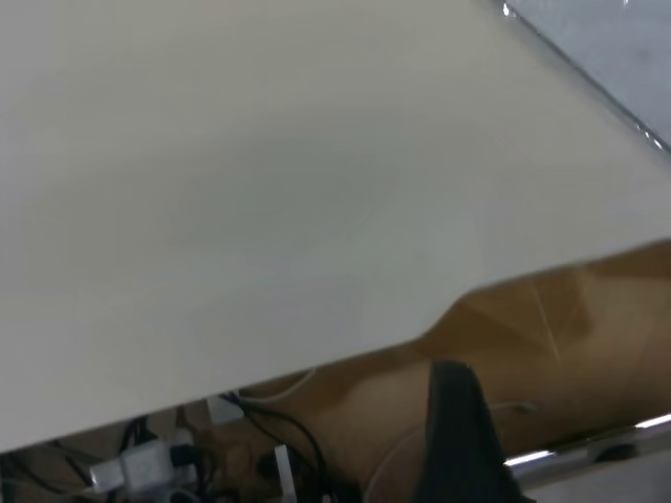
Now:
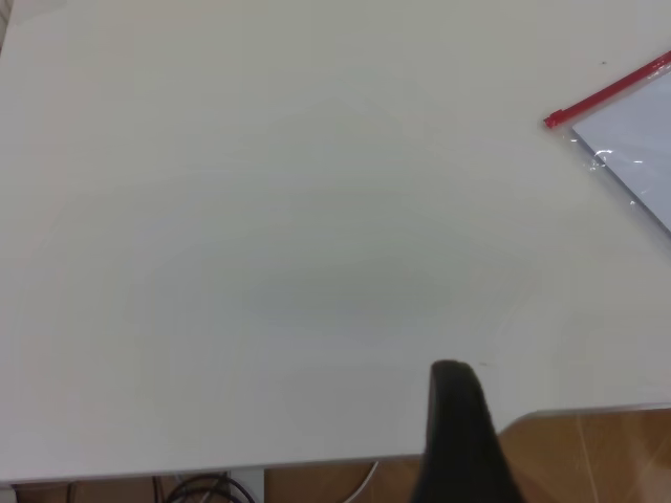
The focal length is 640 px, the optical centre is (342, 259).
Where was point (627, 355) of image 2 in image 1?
[557, 215]
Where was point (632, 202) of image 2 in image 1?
[550, 49]
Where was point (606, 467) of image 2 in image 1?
[551, 290]
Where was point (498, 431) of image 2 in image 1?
[441, 313]
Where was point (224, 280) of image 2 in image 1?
[136, 211]
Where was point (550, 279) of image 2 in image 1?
[475, 149]
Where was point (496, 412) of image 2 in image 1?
[437, 296]
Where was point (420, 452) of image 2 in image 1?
[370, 348]
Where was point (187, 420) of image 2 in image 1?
[130, 364]
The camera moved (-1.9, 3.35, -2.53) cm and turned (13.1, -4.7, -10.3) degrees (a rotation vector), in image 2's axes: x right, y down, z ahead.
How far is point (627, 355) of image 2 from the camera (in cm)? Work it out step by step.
Match in image 1: (557, 215)
Lens distortion: small
Without the rotation = (557, 215) rotated by (-13.1, 4.7, 10.3) degrees = (613, 409)
Shift in y = 409 - 355 = 54 px
Pixels from centre = 409 - 259 = 150 px
Depth = (focal length · move down - pixels from centre · move ahead) / shift = (640 · 3.35 - 150 · (-2.53)) / 54 = (2144 - (-379.5)) / 54 = 2523.5 / 54 = 46.7 cm
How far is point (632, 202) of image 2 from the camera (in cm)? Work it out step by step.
Match in image 1: (550, 49)
Lens distortion: small
Without the rotation = (550, 49) rotated by (-13.1, 4.7, 10.3) degrees = (621, 242)
Shift in y = 242 - 202 = 40 px
Pixels from centre = 242 - 259 = -17 px
Depth = (focal length · move down - pixels from centre · move ahead) / shift = (640 · 3.35 - (-17) · (-2.53)) / 40 = (2144 - 43.01) / 40 = 2100.99 / 40 = 52.5 cm
